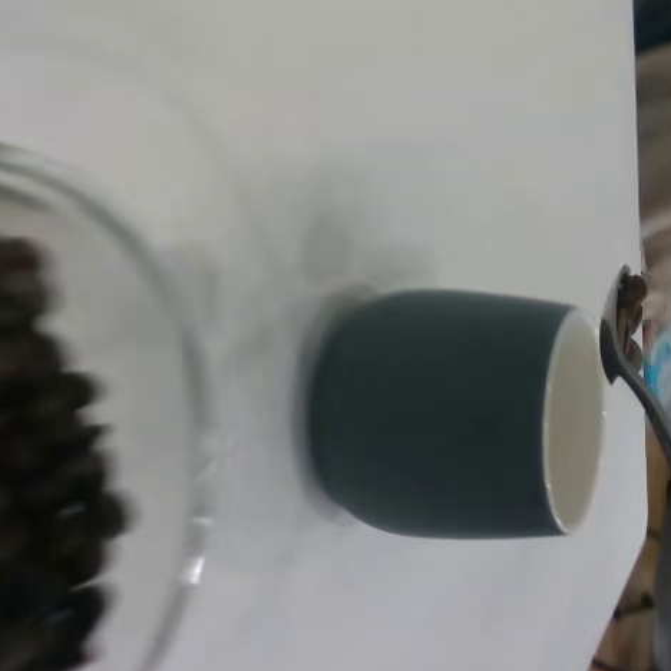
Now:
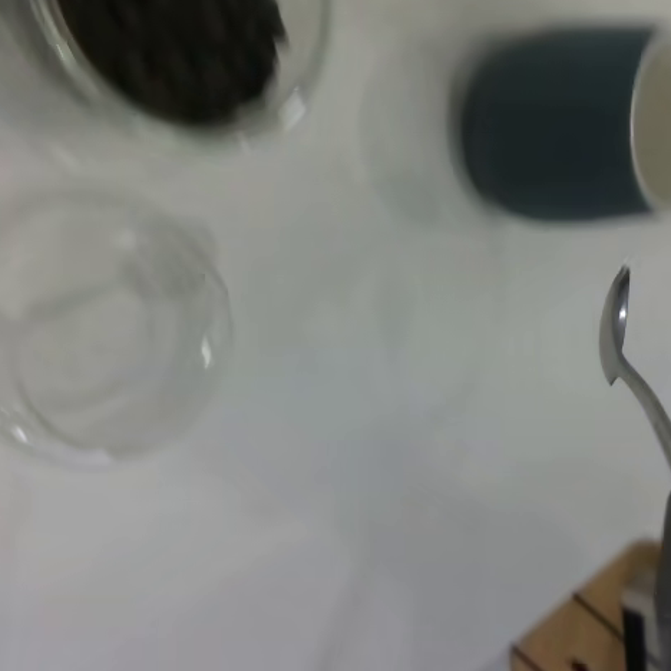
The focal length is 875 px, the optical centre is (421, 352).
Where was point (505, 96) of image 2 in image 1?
[368, 403]
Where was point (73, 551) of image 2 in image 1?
out of view
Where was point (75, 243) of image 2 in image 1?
out of view
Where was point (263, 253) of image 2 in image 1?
out of view
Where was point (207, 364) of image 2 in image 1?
out of view
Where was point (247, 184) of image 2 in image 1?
hidden
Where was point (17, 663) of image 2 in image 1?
out of view
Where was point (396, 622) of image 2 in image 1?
out of view
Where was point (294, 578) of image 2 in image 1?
out of view
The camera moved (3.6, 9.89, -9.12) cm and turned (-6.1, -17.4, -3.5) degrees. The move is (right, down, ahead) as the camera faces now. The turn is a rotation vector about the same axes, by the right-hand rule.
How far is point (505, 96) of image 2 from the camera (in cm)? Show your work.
Match in image 1: (368, 403)
Lens distortion: small
With the camera's turn undone = (368, 403) rotated by (6.1, 17.4, 3.5) degrees = (638, 314)
Parallax in y = 314 − 96 = 218 px
Pixels from centre = 314 − 352 = -38 px
Depth = (focal length × move down − pixels from centre × move ahead) ÷ parallax = (875 × 9.89 − (-38) × (-9.12)) ÷ 218 = (8653.75 − 346.56) ÷ 218 = 8307.19 ÷ 218 = 38.1 cm
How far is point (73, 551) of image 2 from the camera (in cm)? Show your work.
Match in image 1: out of view, so can't triangulate
Estimated depth ≈ 29.4 cm
